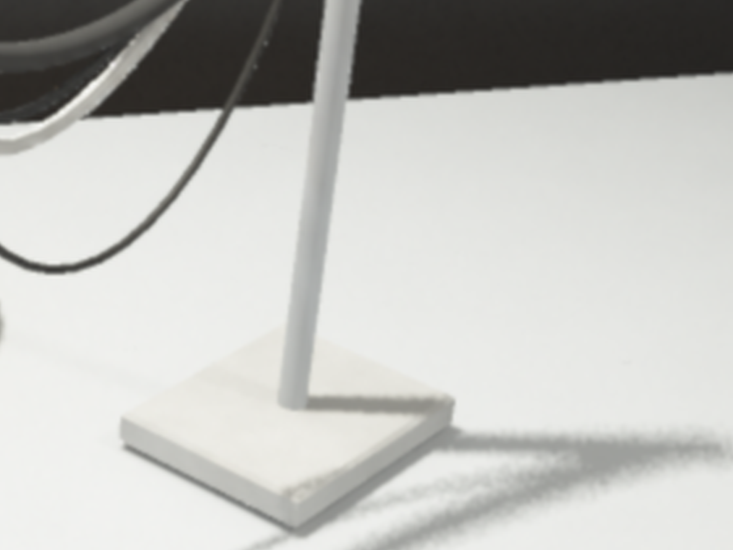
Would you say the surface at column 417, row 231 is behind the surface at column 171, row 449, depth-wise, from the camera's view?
Yes

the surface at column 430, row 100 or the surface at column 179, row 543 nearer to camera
surface at column 179, row 543

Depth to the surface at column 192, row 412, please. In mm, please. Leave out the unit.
953

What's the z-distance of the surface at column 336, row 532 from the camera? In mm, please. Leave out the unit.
921

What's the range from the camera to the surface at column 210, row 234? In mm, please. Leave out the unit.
1134

